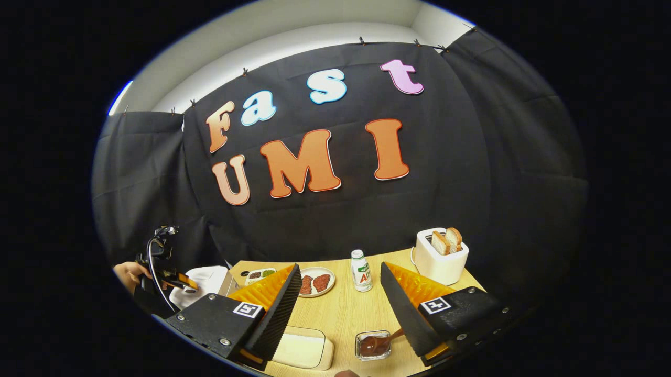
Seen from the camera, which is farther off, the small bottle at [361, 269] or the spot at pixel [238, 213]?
spot at pixel [238, 213]
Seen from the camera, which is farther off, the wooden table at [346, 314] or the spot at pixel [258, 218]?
spot at pixel [258, 218]
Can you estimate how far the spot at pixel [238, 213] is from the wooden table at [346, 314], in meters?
0.851
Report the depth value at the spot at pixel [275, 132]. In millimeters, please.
760
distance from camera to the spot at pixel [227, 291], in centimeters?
37.4
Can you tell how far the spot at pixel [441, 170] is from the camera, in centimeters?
68.7
